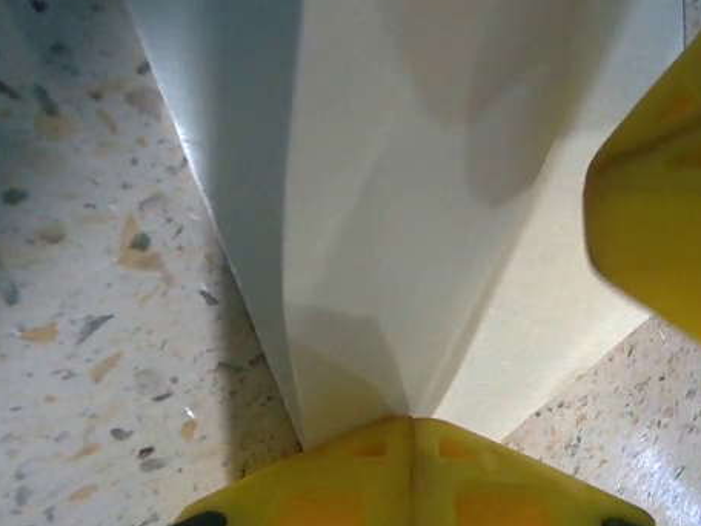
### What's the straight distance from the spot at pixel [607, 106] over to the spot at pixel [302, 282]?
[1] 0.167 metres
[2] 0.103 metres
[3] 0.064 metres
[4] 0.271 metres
[3]

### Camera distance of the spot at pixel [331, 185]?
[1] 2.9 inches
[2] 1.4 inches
[1]

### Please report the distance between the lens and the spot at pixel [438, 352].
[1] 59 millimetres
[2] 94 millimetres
[2]

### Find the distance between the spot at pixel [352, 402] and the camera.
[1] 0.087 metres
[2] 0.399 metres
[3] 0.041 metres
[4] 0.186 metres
[1]

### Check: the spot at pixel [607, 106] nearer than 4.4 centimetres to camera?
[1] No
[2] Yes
[1]

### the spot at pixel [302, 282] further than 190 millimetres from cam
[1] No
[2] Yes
[1]

